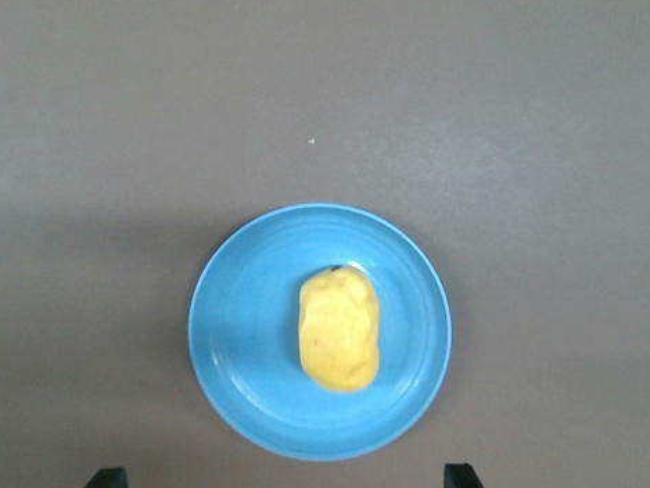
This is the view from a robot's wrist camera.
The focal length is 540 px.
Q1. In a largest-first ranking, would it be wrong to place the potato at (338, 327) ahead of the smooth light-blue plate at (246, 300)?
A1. yes

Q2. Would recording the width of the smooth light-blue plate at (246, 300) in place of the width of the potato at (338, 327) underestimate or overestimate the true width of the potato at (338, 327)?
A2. overestimate

